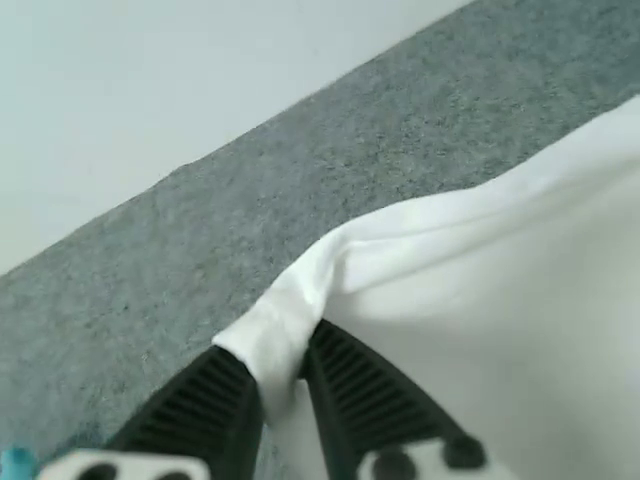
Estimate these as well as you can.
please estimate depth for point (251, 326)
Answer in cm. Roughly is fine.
11
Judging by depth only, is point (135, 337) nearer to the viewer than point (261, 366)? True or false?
False.
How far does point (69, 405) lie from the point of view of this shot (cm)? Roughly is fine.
32
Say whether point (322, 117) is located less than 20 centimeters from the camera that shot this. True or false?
False.
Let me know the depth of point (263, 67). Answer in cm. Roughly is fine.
39
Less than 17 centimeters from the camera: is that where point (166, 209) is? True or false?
False.
